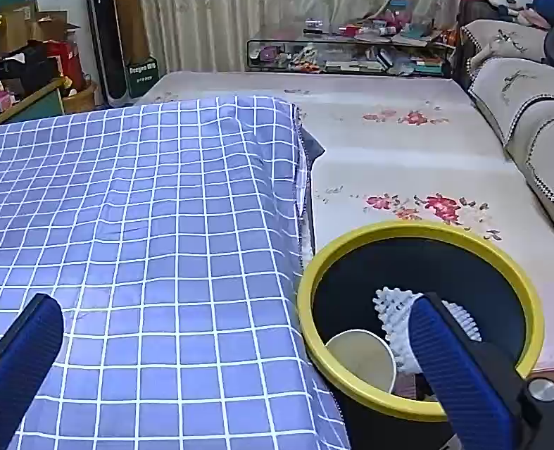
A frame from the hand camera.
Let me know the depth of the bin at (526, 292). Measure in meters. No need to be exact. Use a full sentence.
Looking through the camera, the bin at (526, 292) is about 0.37 meters away.
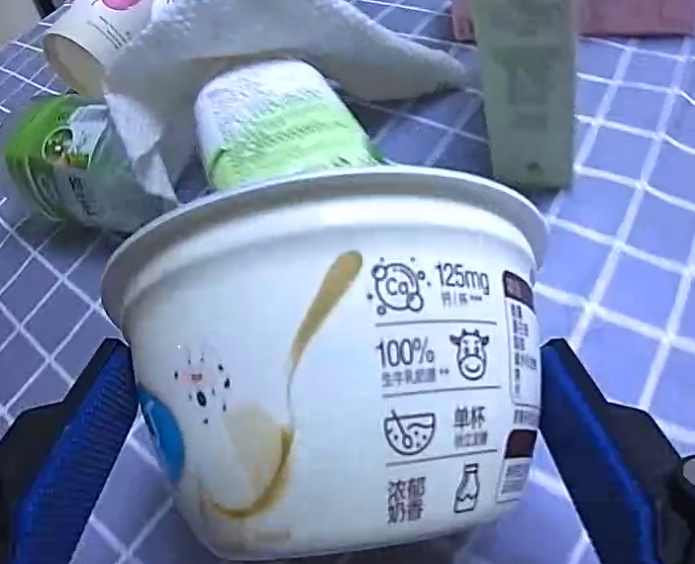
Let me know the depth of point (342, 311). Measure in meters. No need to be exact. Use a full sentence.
Looking through the camera, point (342, 311) is about 0.09 meters away.
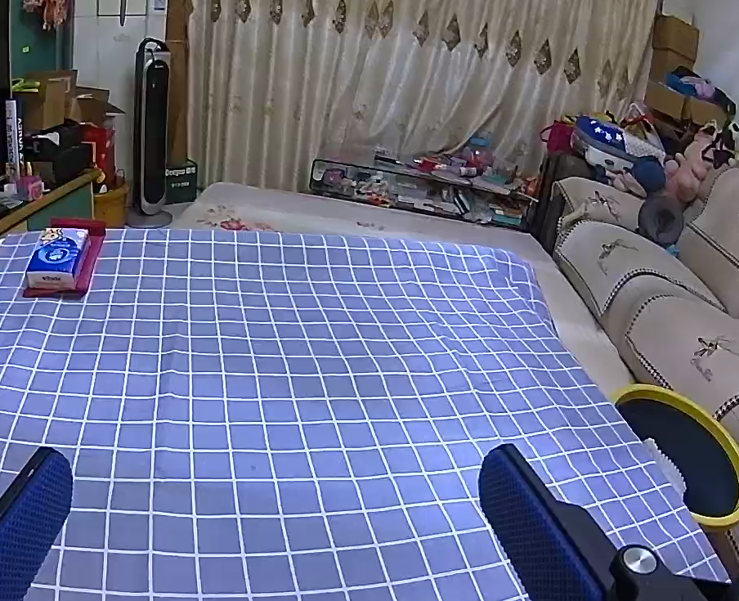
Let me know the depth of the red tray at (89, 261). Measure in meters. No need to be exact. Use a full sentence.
Looking through the camera, the red tray at (89, 261) is about 0.48 meters away.
